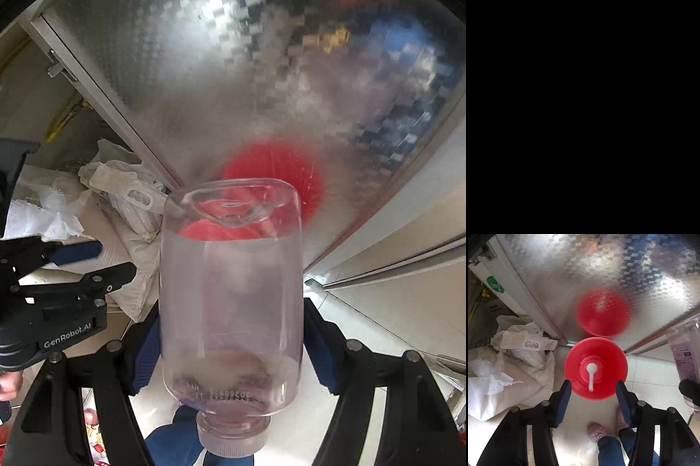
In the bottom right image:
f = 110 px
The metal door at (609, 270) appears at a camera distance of 0.109 m.
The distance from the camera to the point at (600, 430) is 0.472 m.
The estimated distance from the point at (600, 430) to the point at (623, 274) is 0.649 m.
